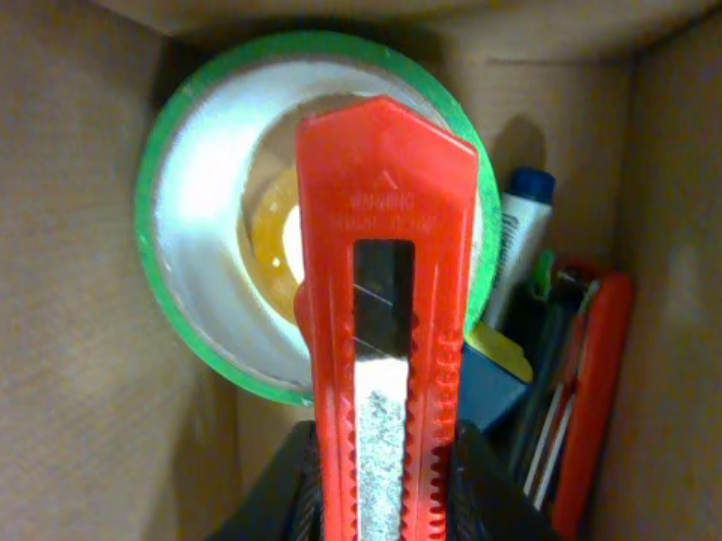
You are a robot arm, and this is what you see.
Prompt: Depth reading at the surface at <97, 206> in cm?
Response: 11.9

Prompt: the depth at the surface at <588, 359> in cm?
Response: 13.3

Prompt: Compared to the surface at <674, 435>, how much farther from the lens is the surface at <209, 332> in cm?
Response: 2.6

